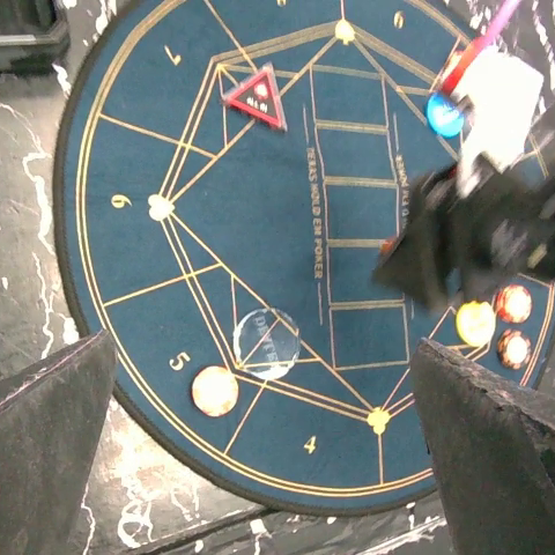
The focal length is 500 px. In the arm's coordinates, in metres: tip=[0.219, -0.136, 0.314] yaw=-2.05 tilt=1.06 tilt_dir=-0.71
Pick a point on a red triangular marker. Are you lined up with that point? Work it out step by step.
Red triangular marker: pixel (253, 95)
Where the gripper would land if it went straight down: (132, 347)
Gap right in the picture ≈ 0.104 m
Gap up in the picture ≈ 0.240 m
Picture right, in the arm's axes = (cos(yaw), sin(yaw)) = (cos(-2.05), sin(-2.05)) = (-0.461, -0.887)
Picture up, in the arm's axes = (-sin(yaw), cos(yaw)) = (0.887, -0.461)
Move = gap right · picture right + gap up · picture up = 0.104 · (-0.461, -0.887) + 0.240 · (0.887, -0.461) = (0.165, -0.203) m
Target = tip + move = (0.219, -0.136) + (0.165, -0.203) = (0.384, -0.339) m
Length of the move = √(0.165² + (-0.203)²) = 0.262 m
Lined up (within 0.02 m)? 0.262 ≥ 0.02, so no
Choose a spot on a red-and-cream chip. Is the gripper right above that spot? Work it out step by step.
Red-and-cream chip: pixel (213, 384)
Where the gripper would land if it went straight down: (132, 347)
Gap right in the picture ≈ 0.068 m
Gap up in the picture ≈ -0.032 m
Picture right, in the arm's axes = (cos(yaw), sin(yaw)) = (cos(-2.05), sin(-2.05)) = (-0.461, -0.887)
Picture up, in the arm's axes = (-sin(yaw), cos(yaw)) = (0.887, -0.461)
Move = gap right · picture right + gap up · picture up = 0.068 · (-0.461, -0.887) + (-0.032) · (0.887, -0.461) = (-0.060, -0.046) m
Target = tip + move = (0.219, -0.136) + (-0.060, -0.046) = (0.159, -0.182) m
Length of the move = √((-0.060)² + (-0.046)²) = 0.076 m
Lined up (within 0.02 m)? 0.076 ≥ 0.02, so no
